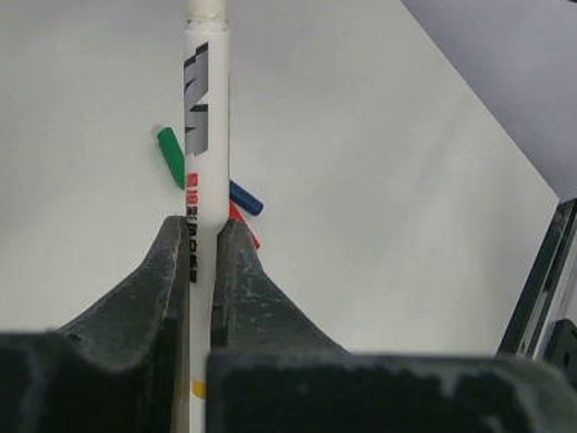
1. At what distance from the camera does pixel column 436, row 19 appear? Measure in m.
0.687 metres
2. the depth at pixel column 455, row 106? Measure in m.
0.639 metres
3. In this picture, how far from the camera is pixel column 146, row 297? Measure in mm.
96 millimetres
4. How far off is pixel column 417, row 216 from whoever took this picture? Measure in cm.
53.2 centimetres
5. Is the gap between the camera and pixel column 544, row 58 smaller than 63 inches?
Yes
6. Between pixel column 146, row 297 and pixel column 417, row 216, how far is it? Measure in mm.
457 millimetres
